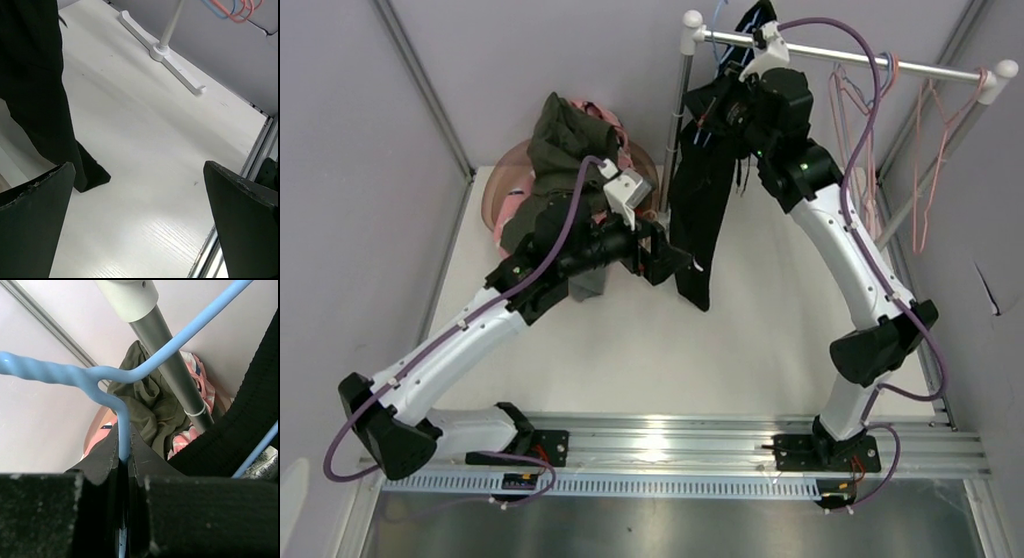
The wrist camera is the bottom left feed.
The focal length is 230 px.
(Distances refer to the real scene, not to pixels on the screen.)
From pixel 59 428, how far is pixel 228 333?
2.002 ft

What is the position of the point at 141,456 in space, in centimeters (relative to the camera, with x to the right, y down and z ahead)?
(0.1, 1.5, 9.4)

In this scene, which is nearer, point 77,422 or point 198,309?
point 198,309

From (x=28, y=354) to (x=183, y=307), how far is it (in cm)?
50.0

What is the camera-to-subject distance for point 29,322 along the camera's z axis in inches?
25.83

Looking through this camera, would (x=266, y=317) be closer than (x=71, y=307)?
Yes

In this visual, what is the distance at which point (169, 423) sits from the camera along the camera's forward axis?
53.6 centimetres

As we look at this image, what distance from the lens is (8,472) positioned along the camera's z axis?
66.5cm

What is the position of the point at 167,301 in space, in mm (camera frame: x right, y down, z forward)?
(50, -209, 403)

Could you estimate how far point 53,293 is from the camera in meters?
0.528

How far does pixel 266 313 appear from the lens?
0.357 m

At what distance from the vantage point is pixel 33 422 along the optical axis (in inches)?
28.11

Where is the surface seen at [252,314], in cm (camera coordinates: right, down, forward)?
(17.8, -16.4, 36.5)

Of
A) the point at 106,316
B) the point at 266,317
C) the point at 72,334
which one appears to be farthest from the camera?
the point at 72,334

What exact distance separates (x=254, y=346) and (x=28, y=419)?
2.097 feet

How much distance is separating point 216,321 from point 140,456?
15.09 inches

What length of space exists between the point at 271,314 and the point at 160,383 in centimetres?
25.9

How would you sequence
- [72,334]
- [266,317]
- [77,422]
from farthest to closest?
[77,422], [72,334], [266,317]

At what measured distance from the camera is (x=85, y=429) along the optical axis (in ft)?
2.874

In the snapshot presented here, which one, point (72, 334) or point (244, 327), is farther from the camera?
point (72, 334)

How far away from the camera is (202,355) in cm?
48.6

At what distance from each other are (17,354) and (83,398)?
0.278m

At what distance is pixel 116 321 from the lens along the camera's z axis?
0.518 meters
